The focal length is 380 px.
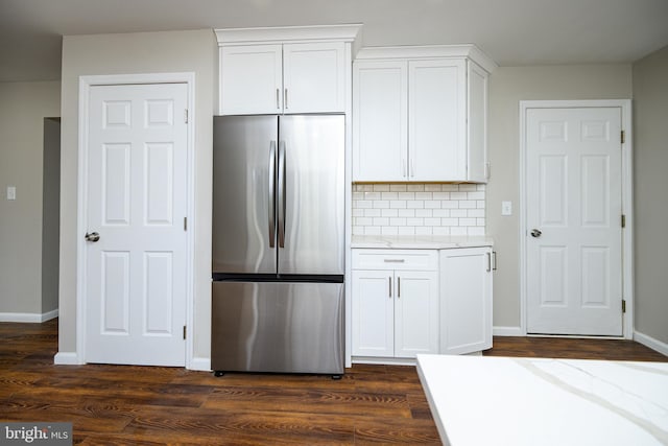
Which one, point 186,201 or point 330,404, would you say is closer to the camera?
point 330,404

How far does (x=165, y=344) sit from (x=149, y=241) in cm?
75

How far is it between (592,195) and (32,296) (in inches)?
216

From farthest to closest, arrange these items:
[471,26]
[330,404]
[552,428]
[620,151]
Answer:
[620,151] → [471,26] → [330,404] → [552,428]

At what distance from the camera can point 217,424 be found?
6.48ft

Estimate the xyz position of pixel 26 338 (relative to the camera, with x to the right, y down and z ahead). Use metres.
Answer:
(-2.71, 1.02, 3.33)

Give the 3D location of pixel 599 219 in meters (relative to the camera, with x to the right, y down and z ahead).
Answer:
(2.35, -0.03, 3.34)

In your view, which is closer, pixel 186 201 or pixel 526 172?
pixel 186 201

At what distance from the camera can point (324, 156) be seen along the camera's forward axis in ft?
8.47

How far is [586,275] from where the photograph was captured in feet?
11.0

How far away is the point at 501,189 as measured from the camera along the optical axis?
3430mm

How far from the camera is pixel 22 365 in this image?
2750 mm

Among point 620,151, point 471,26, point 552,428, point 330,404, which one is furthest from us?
point 620,151

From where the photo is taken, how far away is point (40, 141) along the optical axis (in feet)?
12.6

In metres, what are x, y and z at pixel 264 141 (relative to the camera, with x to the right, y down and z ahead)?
(-0.48, -0.56, 2.59)

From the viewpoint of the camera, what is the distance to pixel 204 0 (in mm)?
2348

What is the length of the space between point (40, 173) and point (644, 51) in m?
5.67

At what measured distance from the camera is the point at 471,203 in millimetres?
3424

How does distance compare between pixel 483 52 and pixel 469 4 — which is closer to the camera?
pixel 469 4

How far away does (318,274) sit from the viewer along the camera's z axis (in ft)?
8.47

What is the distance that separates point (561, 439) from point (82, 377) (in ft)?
9.76

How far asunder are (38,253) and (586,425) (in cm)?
475

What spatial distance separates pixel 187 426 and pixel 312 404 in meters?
0.68
